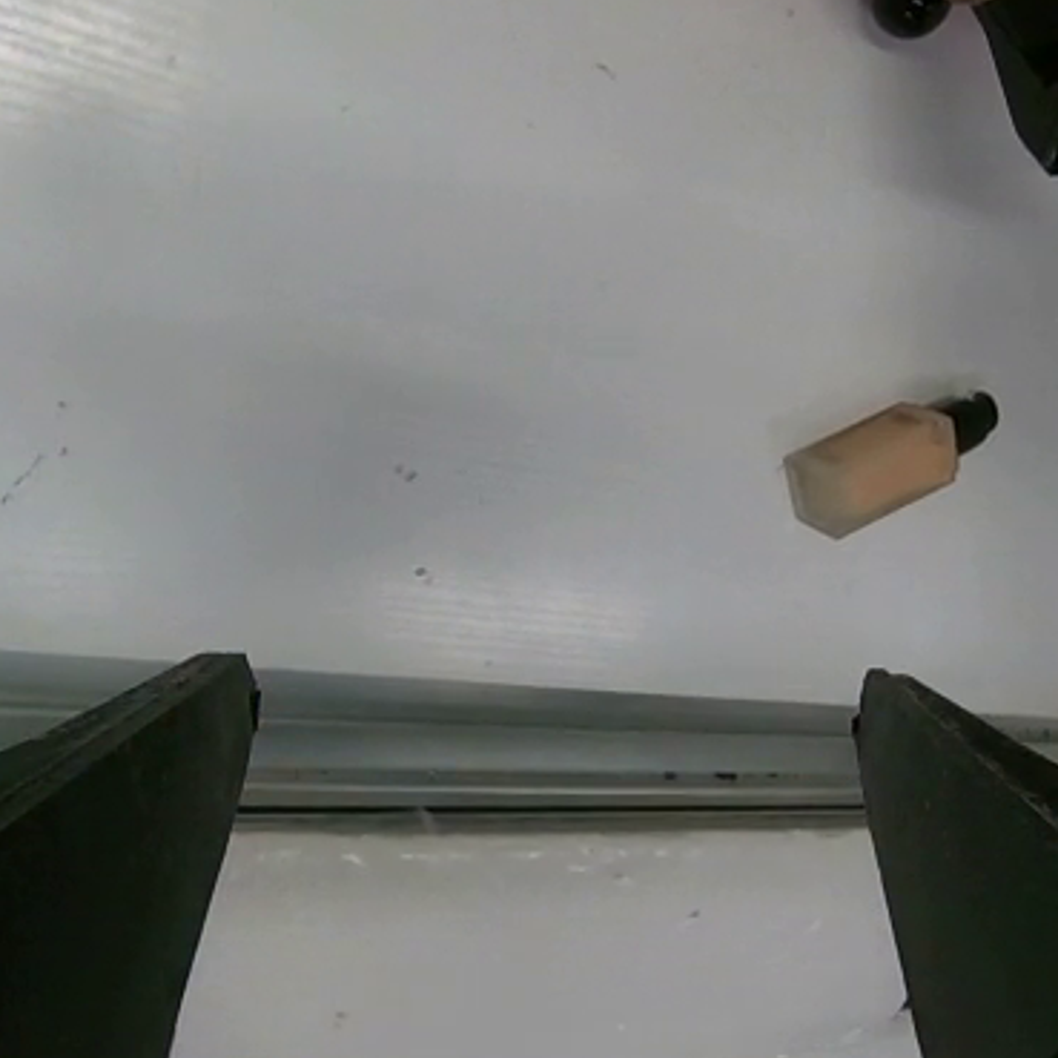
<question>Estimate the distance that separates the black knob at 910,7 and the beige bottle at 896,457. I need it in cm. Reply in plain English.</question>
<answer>Taking depth into account, the black knob at 910,7 and the beige bottle at 896,457 are 17.1 cm apart.</answer>
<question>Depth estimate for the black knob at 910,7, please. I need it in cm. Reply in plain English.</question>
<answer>Looking through the camera, the black knob at 910,7 is about 40.2 cm away.</answer>
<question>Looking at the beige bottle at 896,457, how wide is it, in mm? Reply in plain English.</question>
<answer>In reality, the beige bottle at 896,457 is 40 mm wide.</answer>
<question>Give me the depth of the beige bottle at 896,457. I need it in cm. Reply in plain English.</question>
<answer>The distance from the camera to the beige bottle at 896,457 is 47.3 cm.</answer>
